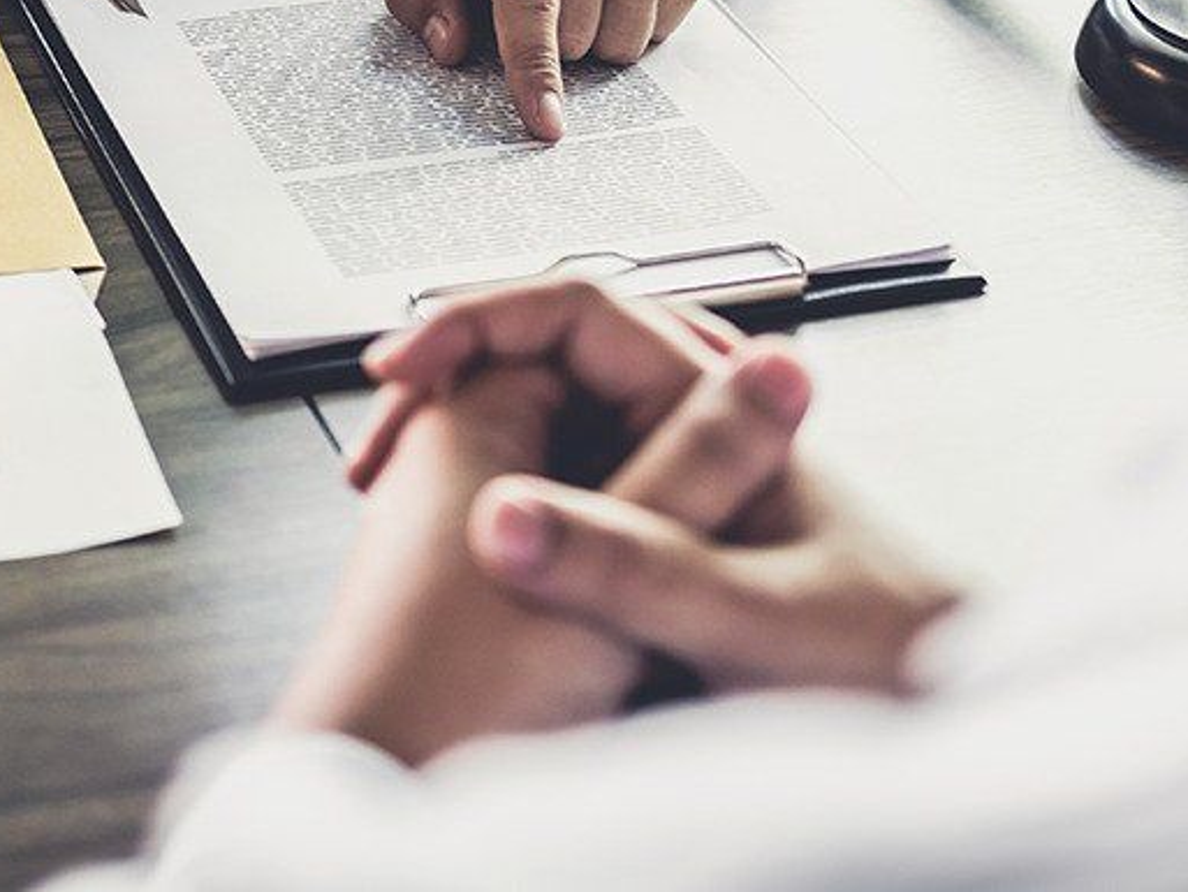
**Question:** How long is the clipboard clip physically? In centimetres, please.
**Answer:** 12 centimeters.

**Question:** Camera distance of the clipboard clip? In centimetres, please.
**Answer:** About 112 centimeters from the camera.

